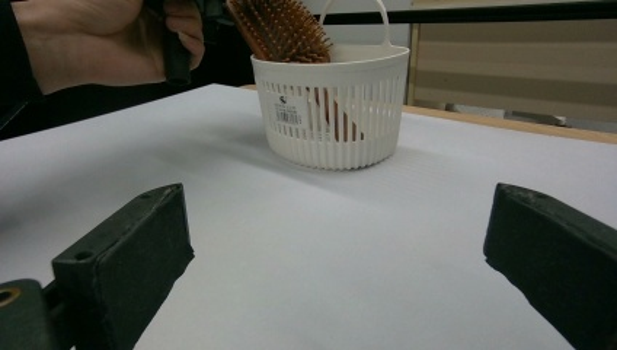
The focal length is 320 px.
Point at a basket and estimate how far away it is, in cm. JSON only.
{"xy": [331, 104], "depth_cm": 27.2}
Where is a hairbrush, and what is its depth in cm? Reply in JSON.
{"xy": [281, 31], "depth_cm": 32.6}
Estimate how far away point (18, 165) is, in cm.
37.4
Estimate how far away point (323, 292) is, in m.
0.18
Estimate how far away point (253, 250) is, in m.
0.22
